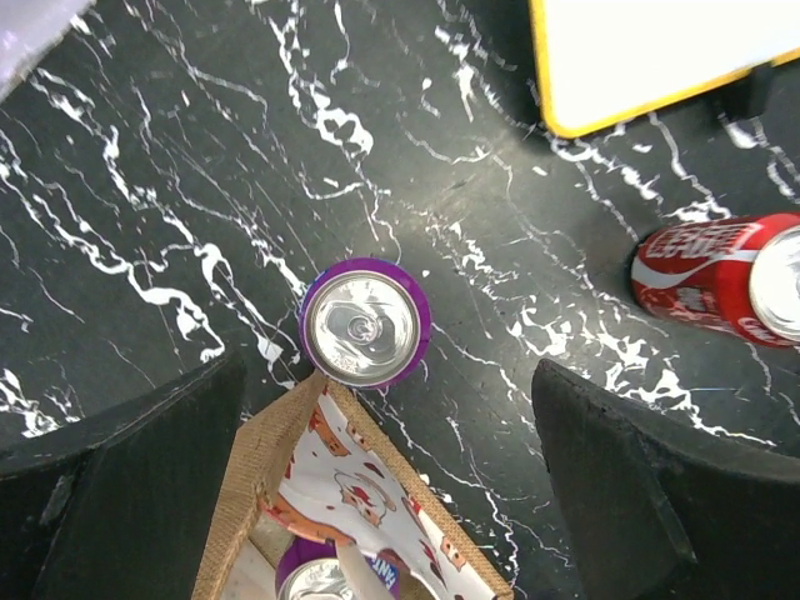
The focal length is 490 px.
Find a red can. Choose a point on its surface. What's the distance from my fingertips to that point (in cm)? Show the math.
Where the fingertips would meet: at (384, 365), depth ~ 14.9 cm
Red can: at (723, 275), depth ~ 23.2 cm
Ahead = object depth - fingertip depth = 23.2 - 14.9 = 8.3 cm
Right of the fingertips ~ 16.0 cm
Down from the fingertips ~ -3.2 cm
Total distance = sqrt(ahead**2 + right**2 + down**2) = sqrt(8.3**2 + 16.0**2 + (-3.2)**2) = 18.3 cm
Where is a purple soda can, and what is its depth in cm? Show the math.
Position in the image: (365, 313)
Edges: (300, 322), (430, 322)
Size in pixels = 430 - 300 = 130 px
Physical size ~ 6.1 cm
Distance = focal length * physical size / size in pixels = 490 * 6.1 / 130 = 23.0 cm
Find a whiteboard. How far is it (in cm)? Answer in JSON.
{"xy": [615, 59], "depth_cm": 27.4}
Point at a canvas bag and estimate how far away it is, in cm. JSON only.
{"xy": [313, 463], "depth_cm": 25.4}
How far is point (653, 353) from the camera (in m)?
0.34
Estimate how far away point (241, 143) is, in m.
0.33
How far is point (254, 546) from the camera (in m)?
0.35
